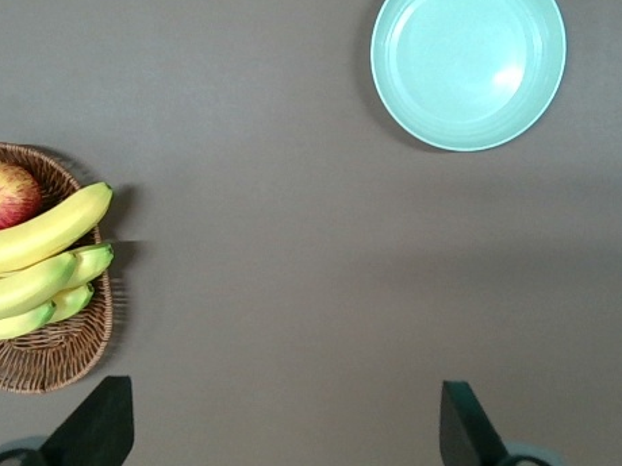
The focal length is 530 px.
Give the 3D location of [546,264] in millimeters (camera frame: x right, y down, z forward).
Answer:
(264, 35, 580)

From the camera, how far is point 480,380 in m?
0.61

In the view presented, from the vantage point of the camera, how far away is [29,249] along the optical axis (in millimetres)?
507

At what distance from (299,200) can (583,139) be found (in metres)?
0.32

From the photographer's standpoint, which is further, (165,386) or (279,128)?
(165,386)

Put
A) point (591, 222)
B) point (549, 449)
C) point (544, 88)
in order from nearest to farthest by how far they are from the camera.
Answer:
point (544, 88) → point (591, 222) → point (549, 449)

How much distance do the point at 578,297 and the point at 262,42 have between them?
1.472 feet

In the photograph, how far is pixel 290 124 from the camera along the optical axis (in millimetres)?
563

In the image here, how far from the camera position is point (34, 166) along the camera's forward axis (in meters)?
0.56

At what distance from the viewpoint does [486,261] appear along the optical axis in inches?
22.93

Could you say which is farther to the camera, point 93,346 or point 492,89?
point 93,346

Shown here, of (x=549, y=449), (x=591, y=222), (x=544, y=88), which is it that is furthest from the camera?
(x=549, y=449)

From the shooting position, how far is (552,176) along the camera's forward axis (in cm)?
56.3

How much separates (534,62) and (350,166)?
22.0 centimetres

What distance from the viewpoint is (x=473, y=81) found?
54.4 centimetres

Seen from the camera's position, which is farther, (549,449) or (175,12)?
(549,449)

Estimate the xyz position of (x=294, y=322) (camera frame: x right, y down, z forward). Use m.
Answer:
(-0.019, 0.101, 0.602)

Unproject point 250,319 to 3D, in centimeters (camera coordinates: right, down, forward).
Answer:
(-6.8, 9.8, 60.4)

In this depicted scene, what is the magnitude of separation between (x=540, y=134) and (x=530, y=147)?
1.7cm

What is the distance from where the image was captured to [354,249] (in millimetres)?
585

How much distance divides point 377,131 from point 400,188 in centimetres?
6.7

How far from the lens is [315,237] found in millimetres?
584

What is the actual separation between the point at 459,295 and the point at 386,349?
0.10 metres
